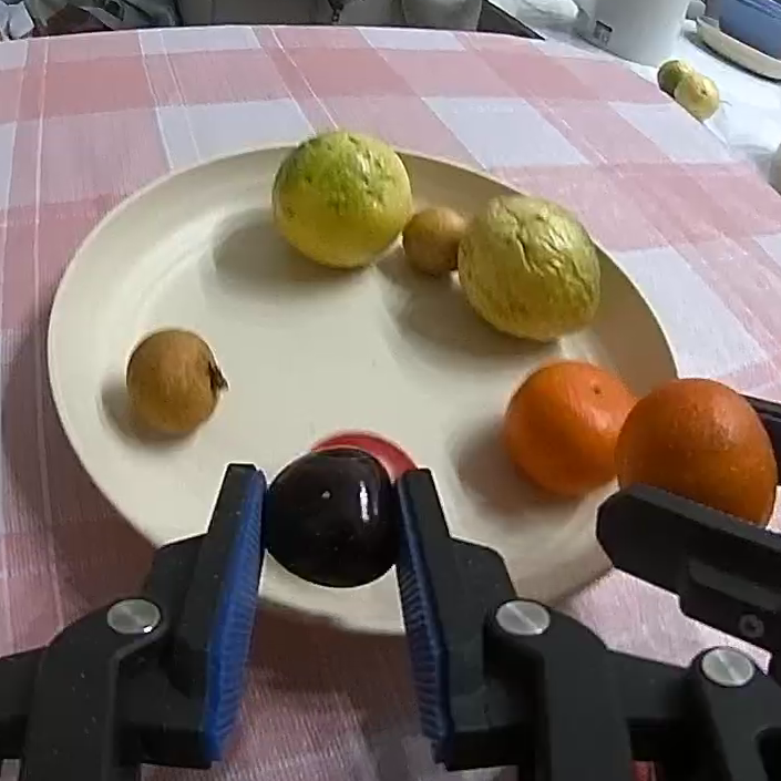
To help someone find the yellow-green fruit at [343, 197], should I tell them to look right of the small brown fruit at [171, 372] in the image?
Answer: yes
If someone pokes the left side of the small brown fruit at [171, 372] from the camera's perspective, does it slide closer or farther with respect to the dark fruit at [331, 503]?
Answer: closer
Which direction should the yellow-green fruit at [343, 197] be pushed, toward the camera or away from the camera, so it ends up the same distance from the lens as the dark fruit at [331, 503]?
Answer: toward the camera
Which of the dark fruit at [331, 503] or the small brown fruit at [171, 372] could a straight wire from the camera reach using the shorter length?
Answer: the dark fruit
